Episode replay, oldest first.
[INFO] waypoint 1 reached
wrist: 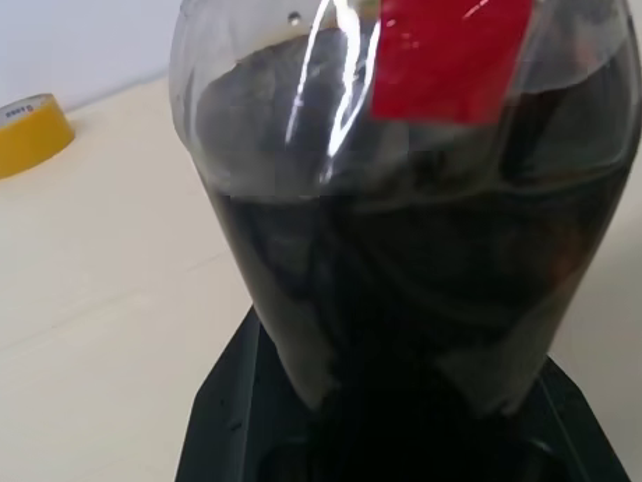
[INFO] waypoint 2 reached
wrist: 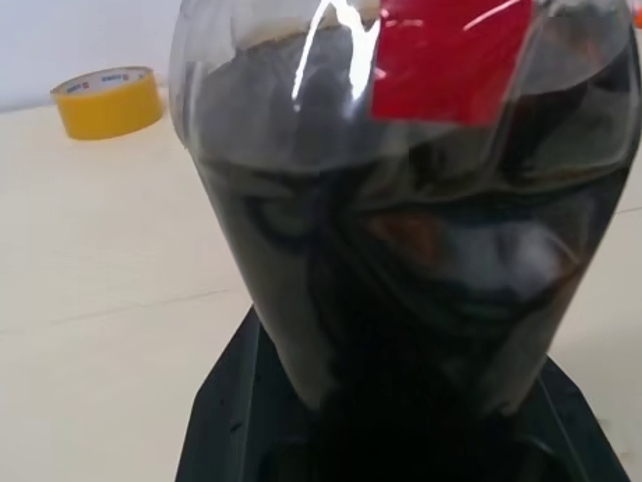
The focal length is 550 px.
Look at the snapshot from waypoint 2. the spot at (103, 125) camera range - 18.1 inches.
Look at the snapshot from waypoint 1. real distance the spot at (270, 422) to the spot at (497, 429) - 1.1 inches.
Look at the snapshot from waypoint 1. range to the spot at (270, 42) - 2.6 inches.
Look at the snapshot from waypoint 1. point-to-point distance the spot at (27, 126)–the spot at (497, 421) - 19.4 inches.
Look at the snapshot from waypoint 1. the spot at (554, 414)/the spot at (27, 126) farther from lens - The spot at (27, 126).
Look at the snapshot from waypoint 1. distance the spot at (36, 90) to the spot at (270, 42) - 22.8 inches.
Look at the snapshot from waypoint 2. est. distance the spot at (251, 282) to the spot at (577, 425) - 1.7 inches.
